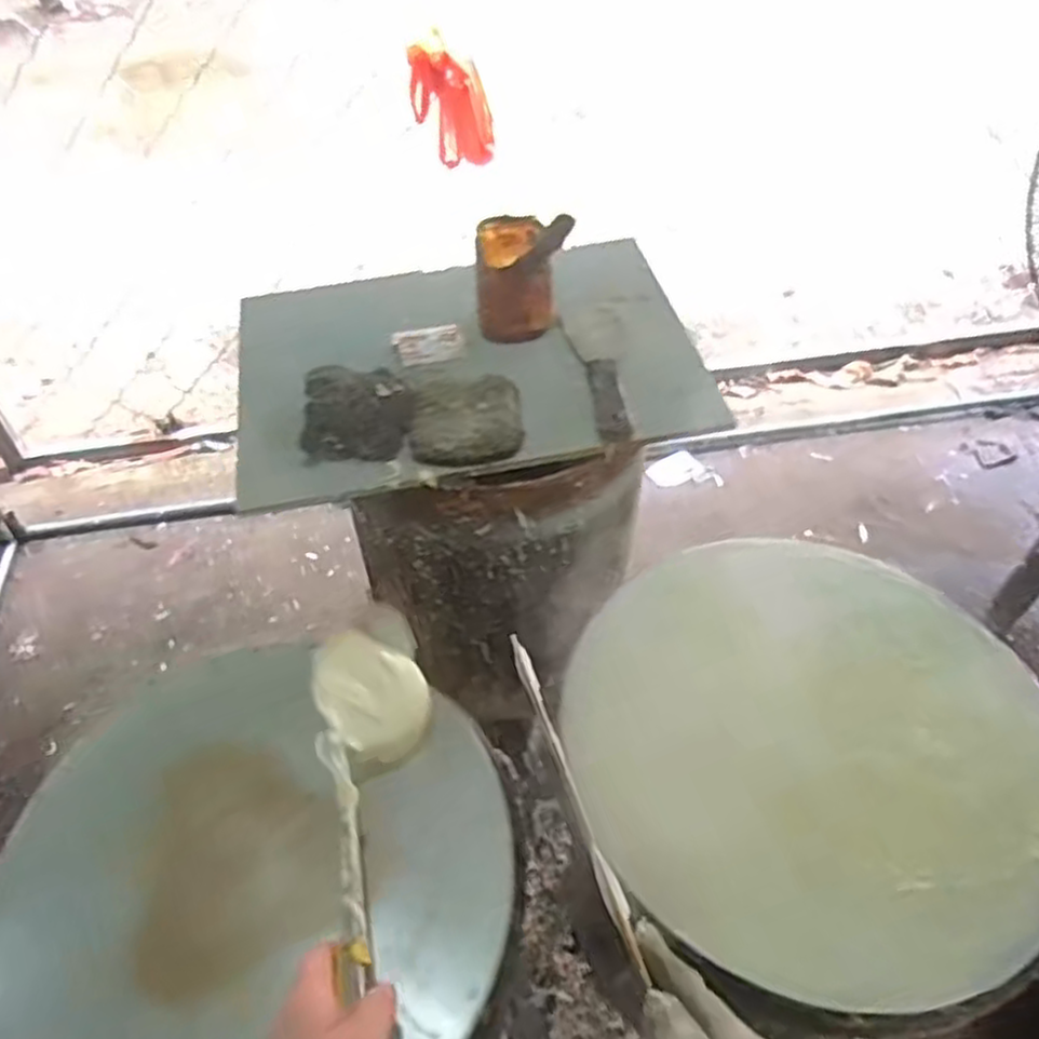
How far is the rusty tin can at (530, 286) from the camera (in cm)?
83.9
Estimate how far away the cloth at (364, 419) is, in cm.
76.9
